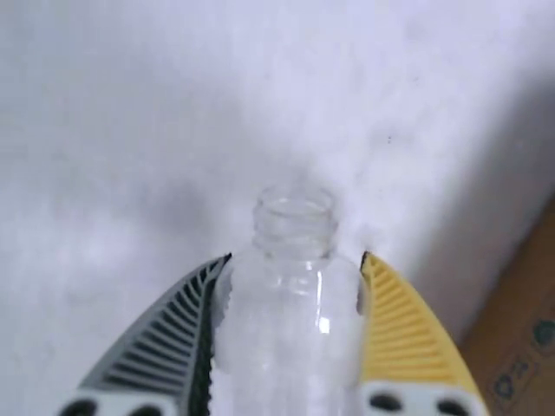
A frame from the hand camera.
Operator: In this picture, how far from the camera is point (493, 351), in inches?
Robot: 5.8 in.
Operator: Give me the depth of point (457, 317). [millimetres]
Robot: 156 mm.
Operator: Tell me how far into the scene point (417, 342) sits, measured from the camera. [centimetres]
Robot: 9.0 cm.
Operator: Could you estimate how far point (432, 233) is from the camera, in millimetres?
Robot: 145 mm.
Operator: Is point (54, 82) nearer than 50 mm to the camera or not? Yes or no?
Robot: No.
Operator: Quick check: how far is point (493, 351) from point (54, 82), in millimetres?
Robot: 180 mm.
